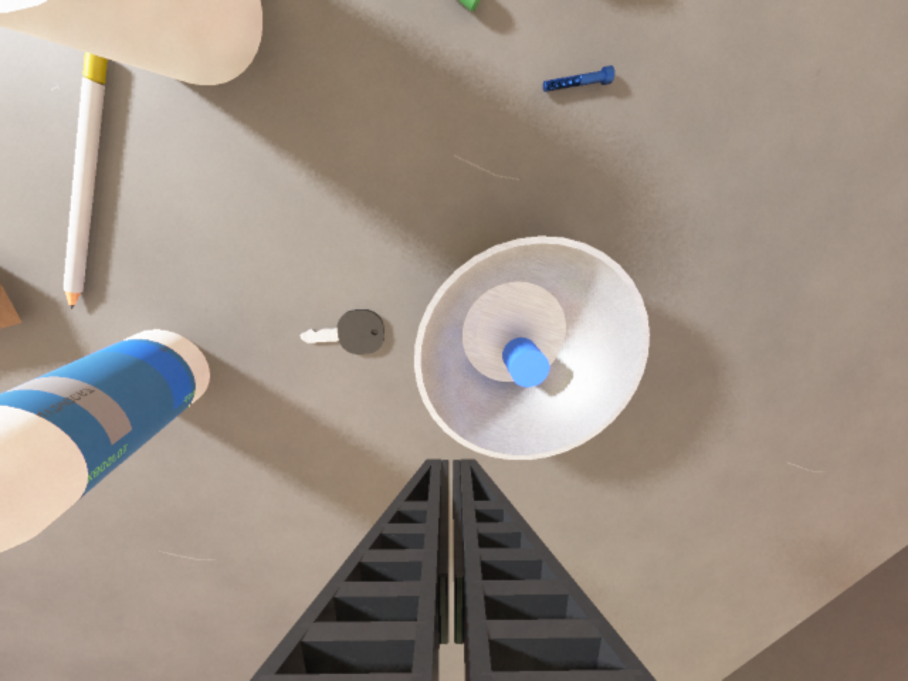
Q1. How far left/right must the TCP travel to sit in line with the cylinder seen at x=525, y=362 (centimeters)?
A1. right by 4.2cm

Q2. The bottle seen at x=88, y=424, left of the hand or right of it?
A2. left

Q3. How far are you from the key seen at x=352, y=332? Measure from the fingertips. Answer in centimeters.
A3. 14.4cm

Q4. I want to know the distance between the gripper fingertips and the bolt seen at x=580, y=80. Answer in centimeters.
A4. 19.7cm

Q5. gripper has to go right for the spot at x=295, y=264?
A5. no

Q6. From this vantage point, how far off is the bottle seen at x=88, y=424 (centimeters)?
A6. 14.4cm

